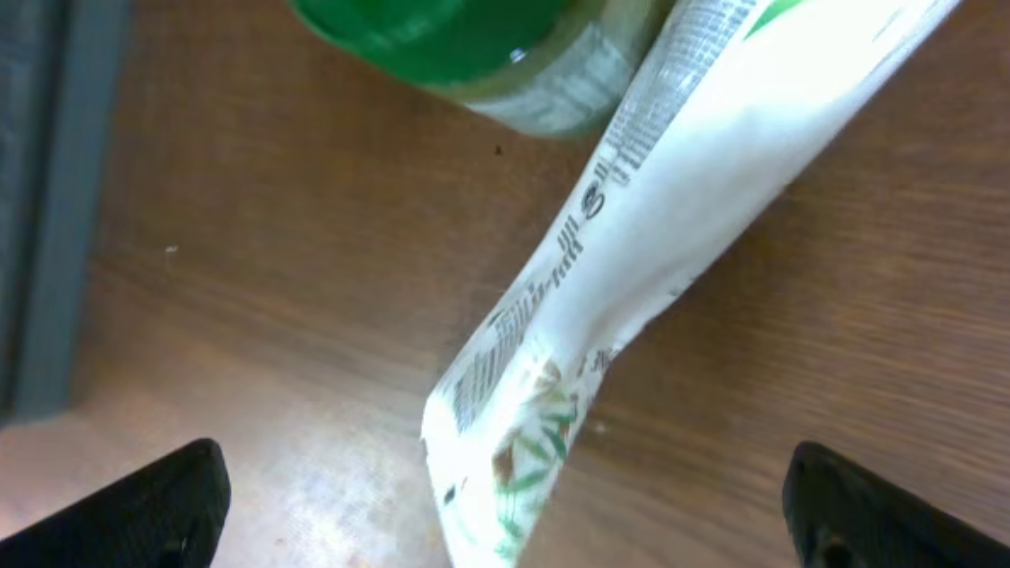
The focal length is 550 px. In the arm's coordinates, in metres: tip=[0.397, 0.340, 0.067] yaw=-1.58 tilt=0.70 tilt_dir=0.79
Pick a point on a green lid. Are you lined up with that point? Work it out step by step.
Green lid: pixel (434, 19)
Spot straight below the gripper: (591, 424)
Gap right in the picture ≈ -0.010 m
Gap up in the picture ≈ 0.080 m
Picture right, in the arm's axes = (cos(yaw), sin(yaw)) = (cos(-1.58), sin(-1.58)) = (-0.009, -1.000)
Picture up, in the arm's axes = (-sin(yaw), cos(yaw)) = (1.000, -0.009)
Move = gap right × picture right + gap up × picture up = -0.010 × (-0.009, -1.000) + 0.080 × (1.000, -0.009) = (0.080, 0.009) m
Goal = tip + move = (0.397, 0.340) + (0.080, 0.009) = (0.477, 0.349) m
Length of the move = √(0.080² + 0.009²) = 0.081 m
Lined up (within 0.02 m)? 0.081 ≥ 0.02, so no
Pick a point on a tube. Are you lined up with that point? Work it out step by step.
Tube: pixel (786, 41)
Spot straight below the gripper: (591, 424)
Gap right in the picture ≈ 0.043 m
Gap up in the picture ≈ 0.076 m
Picture right, in the arm's axes = (cos(yaw), sin(yaw)) = (cos(-1.58), sin(-1.58)) = (-0.009, -1.000)
Picture up, in the arm's axes = (-sin(yaw), cos(yaw)) = (1.000, -0.009)
Move = gap right × picture right + gap up × picture up = 0.043 × (-0.009, -1.000) + 0.076 × (1.000, -0.009) = (0.076, -0.044) m
Goal = tip + move = (0.397, 0.340) + (0.076, -0.044) = (0.473, 0.296) m
Length of the move = √(0.076² + (-0.044)²) = 0.088 m
Lined up (within 0.02 m)? 0.088 ≥ 0.02, so no
